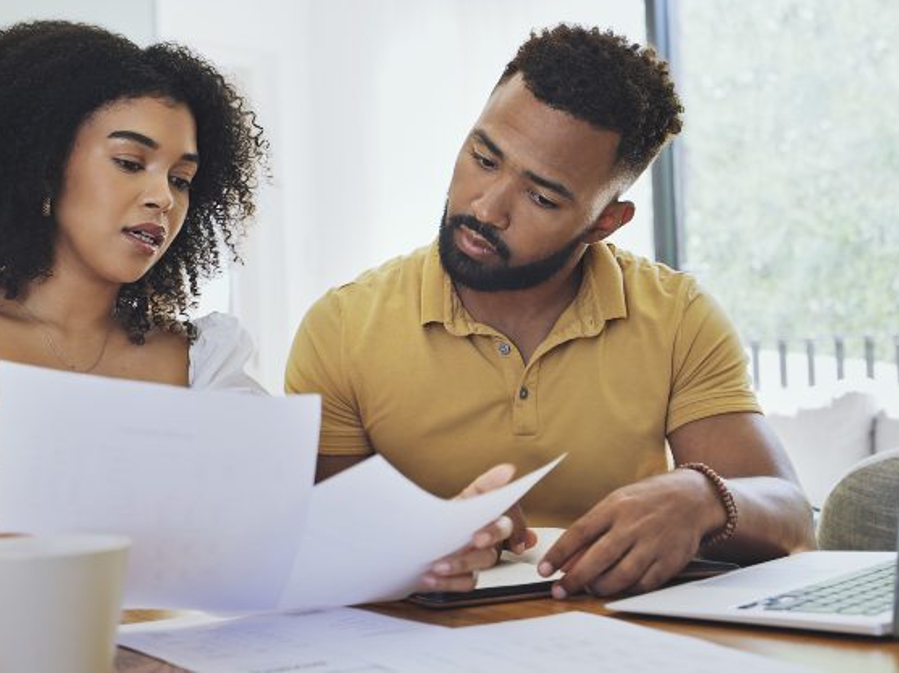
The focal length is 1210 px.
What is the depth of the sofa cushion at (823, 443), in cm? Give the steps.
Edge pixels: (770, 412), (820, 508)
Actual span ≈ 27.4 cm
Apparent span = √((820 − 770)² + (508 − 412)²) = 108 px
Depth = focal length × actual span ÷ apparent span = 1210 × 27.4 ÷ 108 = 307.0 cm
